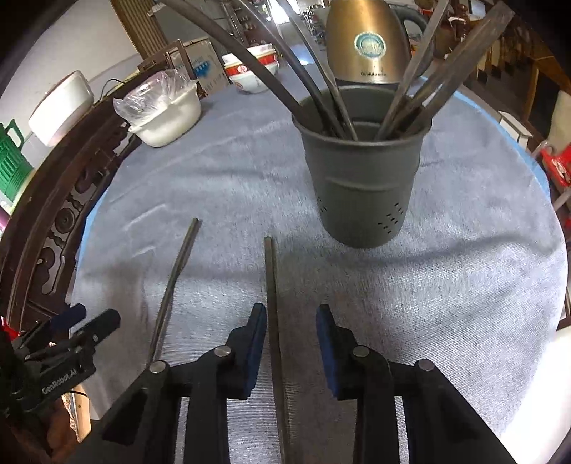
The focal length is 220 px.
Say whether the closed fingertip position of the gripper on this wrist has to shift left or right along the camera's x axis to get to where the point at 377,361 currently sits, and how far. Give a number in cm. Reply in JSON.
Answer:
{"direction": "right", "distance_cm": 3.4}

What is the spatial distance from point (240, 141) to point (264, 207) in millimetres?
147

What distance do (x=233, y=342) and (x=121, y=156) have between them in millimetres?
664

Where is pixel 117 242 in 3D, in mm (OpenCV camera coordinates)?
(-261, -15, 259)

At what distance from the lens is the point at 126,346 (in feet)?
0.563

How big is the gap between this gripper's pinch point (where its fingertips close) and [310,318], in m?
0.027

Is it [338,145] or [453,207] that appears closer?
[338,145]

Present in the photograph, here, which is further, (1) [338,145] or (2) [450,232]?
(2) [450,232]

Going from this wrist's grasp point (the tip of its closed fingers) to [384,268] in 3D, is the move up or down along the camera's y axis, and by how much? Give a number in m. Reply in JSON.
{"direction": "up", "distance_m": 0.024}

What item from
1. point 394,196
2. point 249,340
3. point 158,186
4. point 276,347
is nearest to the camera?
point 249,340

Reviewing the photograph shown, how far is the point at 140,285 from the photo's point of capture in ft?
0.672

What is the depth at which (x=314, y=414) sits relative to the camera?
11.6 centimetres

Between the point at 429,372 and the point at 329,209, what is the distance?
11.5 centimetres

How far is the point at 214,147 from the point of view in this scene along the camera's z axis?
300mm

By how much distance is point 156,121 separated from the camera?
0.311 metres

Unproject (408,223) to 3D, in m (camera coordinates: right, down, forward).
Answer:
(0.101, -0.024, 0.165)

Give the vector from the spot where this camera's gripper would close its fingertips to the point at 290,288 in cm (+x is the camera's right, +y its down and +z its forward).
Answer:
(0.0, -0.9, 3.5)

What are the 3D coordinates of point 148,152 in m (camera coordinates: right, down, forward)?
(-0.321, -0.228, 0.391)

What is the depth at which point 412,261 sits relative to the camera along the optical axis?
14.9 centimetres

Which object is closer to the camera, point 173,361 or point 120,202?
point 173,361

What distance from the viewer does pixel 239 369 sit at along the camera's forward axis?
0.068 meters

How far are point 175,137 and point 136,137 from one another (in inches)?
11.59

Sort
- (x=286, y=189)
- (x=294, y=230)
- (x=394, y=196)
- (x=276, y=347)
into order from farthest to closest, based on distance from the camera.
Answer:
(x=286, y=189) → (x=294, y=230) → (x=276, y=347) → (x=394, y=196)

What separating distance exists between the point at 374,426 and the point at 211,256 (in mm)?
187

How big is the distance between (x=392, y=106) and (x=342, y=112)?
34 mm

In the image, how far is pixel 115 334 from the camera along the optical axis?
7.16 inches

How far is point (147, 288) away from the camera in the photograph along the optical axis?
0.200 m
